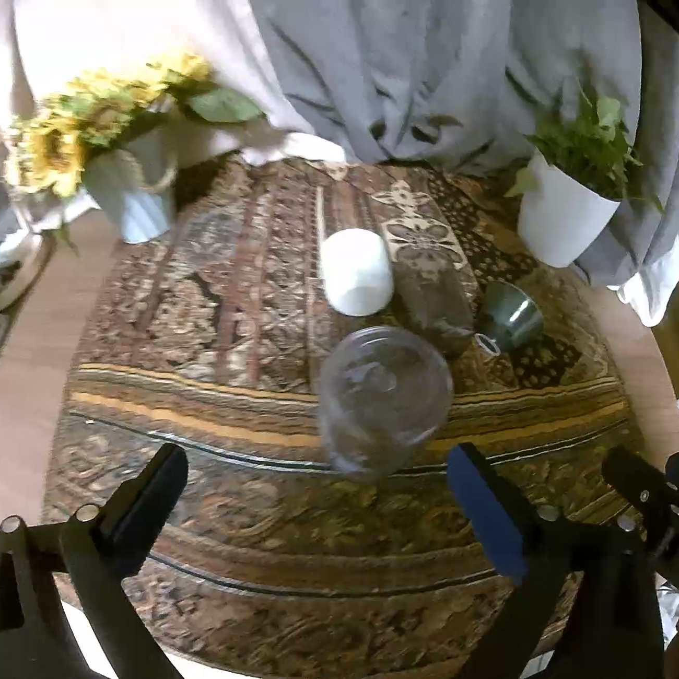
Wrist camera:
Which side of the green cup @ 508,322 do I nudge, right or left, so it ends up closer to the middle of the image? right
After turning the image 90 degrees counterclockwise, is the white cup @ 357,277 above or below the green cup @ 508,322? below
